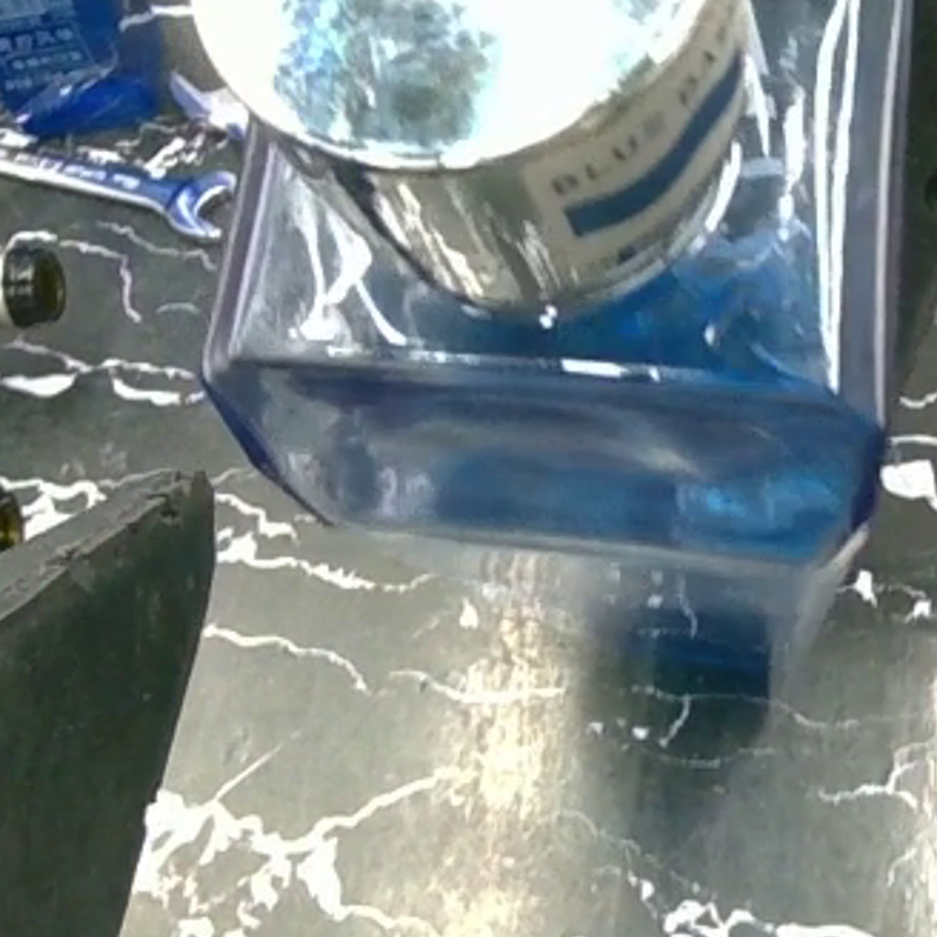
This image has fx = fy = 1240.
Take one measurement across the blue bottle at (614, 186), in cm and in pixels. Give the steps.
Actual size ≈ 5.7 cm
Edge pixels: (246, 169), (894, 199)
Apparent size = √((894 - 246)² + (199 - 169)²) = 649 px
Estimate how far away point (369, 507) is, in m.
0.12
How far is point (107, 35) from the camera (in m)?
0.49
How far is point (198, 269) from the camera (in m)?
0.48
